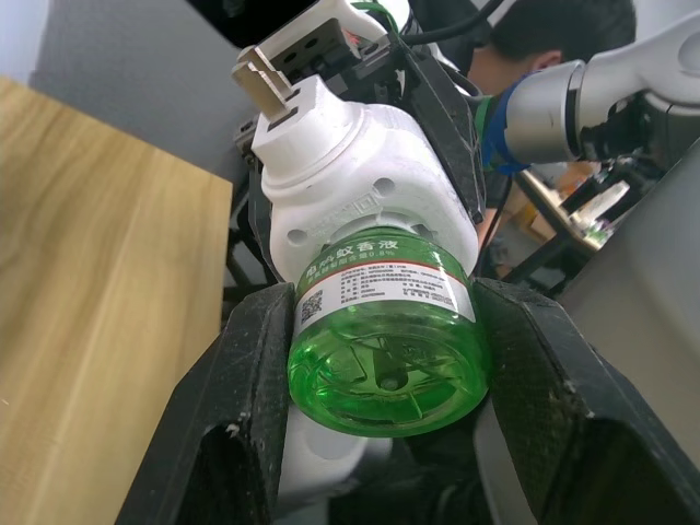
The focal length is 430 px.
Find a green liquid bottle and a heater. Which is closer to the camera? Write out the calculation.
Green liquid bottle: at (387, 349), depth ≈ 8.3 cm
Heater: at (350, 164), depth ≈ 10.4 cm
Comparison: 8.3 < 10.4
Closer: green liquid bottle
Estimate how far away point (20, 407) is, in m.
0.273
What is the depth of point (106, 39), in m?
0.604
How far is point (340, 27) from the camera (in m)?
0.159
